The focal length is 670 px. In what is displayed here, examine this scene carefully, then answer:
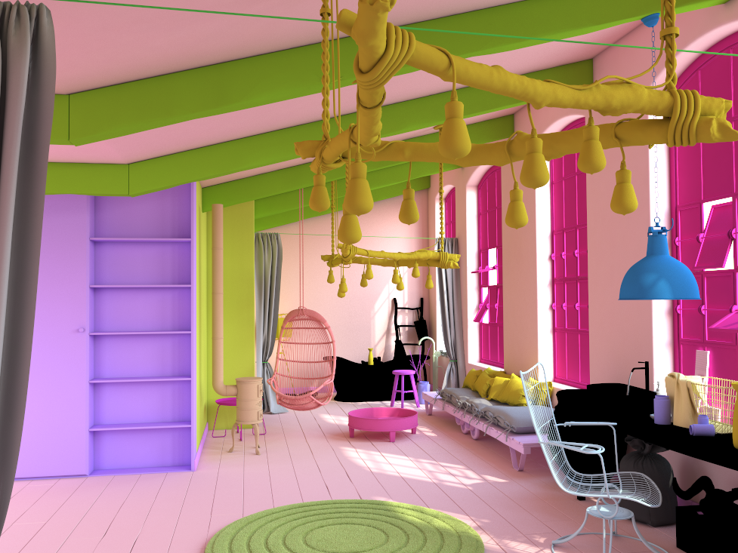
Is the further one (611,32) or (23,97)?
(611,32)

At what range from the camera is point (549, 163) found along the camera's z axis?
8169 mm

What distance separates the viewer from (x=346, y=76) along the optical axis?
4.24 meters

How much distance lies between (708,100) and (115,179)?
489 cm

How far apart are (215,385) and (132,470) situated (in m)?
1.26

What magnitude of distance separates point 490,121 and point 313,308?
17.2 feet

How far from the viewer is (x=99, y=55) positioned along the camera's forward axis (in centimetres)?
353

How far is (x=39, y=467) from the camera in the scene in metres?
6.42

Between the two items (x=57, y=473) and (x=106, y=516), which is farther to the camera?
(x=57, y=473)

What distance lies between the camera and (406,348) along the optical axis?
1272cm

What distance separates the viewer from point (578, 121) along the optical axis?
7.48 m

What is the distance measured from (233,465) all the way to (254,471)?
35cm

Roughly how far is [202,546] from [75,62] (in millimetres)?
3236

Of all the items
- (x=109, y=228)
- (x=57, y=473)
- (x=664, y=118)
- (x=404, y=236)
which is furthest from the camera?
(x=404, y=236)

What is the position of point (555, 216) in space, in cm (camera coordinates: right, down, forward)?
(224, -73, 808)

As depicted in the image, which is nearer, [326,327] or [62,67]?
[62,67]

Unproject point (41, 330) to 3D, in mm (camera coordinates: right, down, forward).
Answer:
(-3172, 520, 6473)

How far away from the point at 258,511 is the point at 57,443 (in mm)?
2382

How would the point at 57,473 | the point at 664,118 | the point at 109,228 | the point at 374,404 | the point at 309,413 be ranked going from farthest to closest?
the point at 374,404 > the point at 309,413 > the point at 109,228 > the point at 57,473 > the point at 664,118

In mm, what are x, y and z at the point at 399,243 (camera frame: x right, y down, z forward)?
(590, -633, 12776)

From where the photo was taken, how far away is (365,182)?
2.23m

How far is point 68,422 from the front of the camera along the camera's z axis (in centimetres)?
648

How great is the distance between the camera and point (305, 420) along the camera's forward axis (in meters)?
9.52
